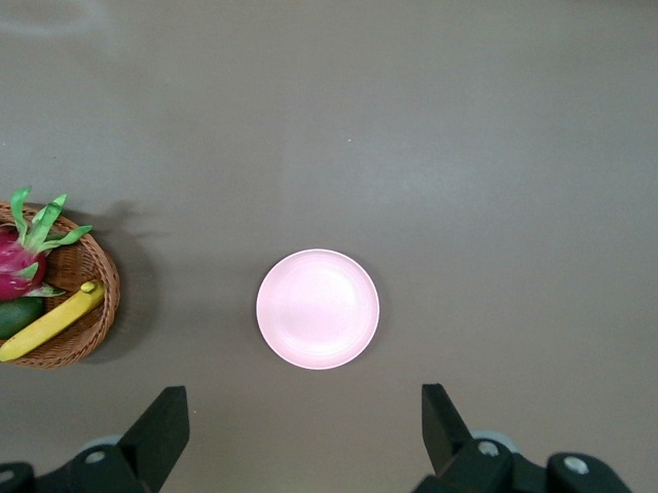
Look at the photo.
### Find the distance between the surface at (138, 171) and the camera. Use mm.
649

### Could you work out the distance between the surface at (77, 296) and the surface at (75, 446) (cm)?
29.4

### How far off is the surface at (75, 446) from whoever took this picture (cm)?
69.2

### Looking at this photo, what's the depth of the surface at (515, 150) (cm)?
63.5

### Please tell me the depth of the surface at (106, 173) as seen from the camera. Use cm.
65.0

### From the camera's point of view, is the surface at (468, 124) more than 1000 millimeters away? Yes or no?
No

